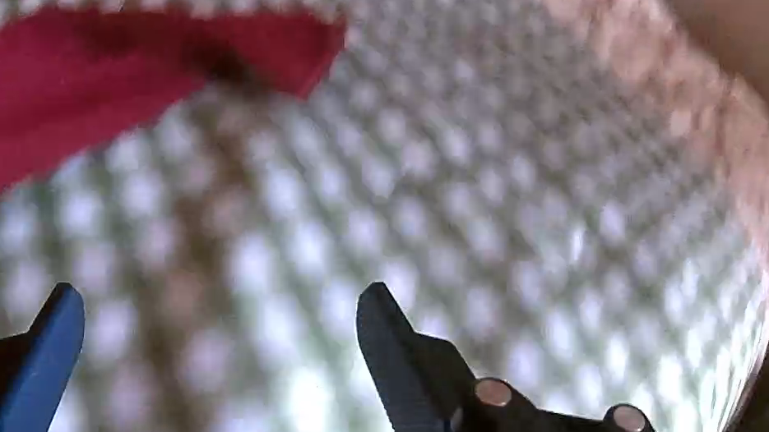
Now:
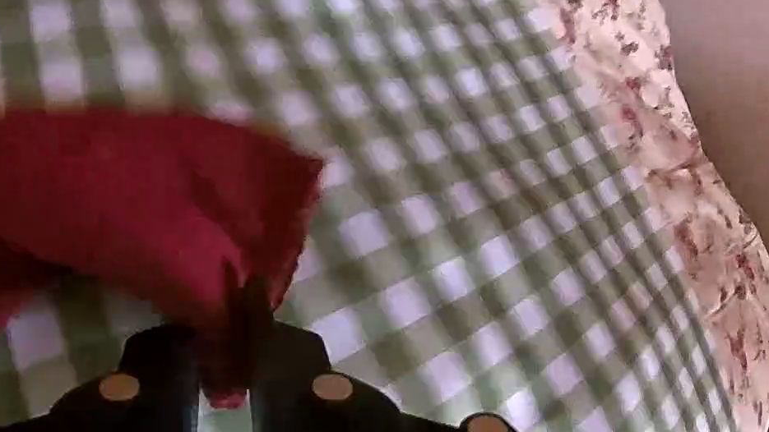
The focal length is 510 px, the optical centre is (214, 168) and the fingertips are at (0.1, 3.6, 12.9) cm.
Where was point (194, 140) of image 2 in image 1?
[263, 24]
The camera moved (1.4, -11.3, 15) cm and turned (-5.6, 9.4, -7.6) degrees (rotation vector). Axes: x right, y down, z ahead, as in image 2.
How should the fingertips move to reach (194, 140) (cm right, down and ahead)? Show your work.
Same point in image 1: (263, 24)
Lens distortion: small
Without the rotation = (263, 24) rotated by (5.6, -9.4, 7.6) degrees = (202, -28)
Disparity in y = -28 − 140 = -168 px
Pixels from centre = -28 − 168 = -196 px
Depth = (focal length × move down − pixels from centre × move ahead) ÷ disparity = (510 × (-11.3) − (-196) × 15) ÷ (-168) = (-5763 − (-2940)) ÷ (-168) = -2823 ÷ (-168) = 16.8 cm
Right of the camera = (x − centre x) × depth ÷ focal length = (194 − 214) × 16.8 ÷ 510 = -0.7 cm
Down from the camera = (y − centre y) × depth ÷ focal length = (140 − 168) × 16.8 ÷ 510 = -0.9 cm
From the fingertips = (right, down, depth) − fingertips = (-0.7, -0.9, 16.8) − (0.1, 3.6, 12.9) = (-0.8, -4.5, 3.9) cm
If I closed now, would that point be between the fingertips? no
